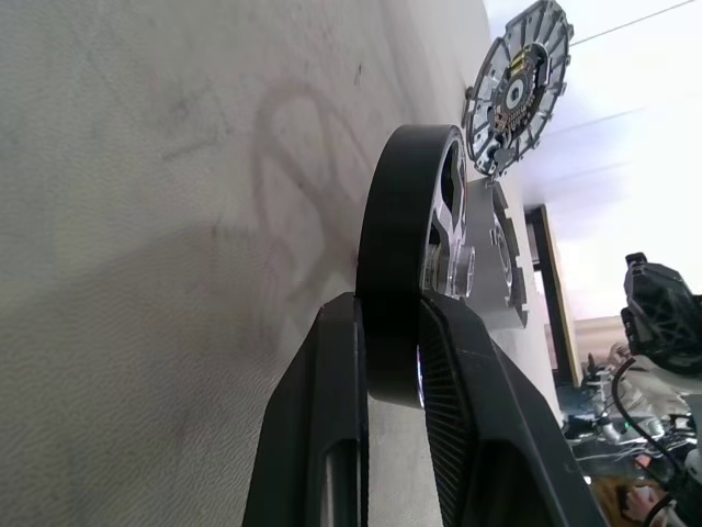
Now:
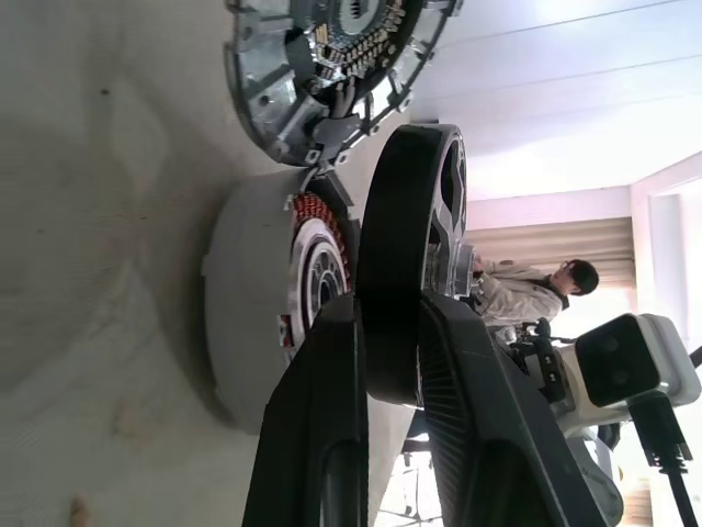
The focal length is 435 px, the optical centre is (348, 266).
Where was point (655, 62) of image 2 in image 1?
out of view
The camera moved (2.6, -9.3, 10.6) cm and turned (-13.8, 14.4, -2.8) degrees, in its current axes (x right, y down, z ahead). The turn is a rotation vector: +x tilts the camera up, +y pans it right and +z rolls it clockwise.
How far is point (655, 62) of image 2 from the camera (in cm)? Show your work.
Same point in image 1: out of view, so can't triangulate
Depth by eye ≈ 92.7 cm
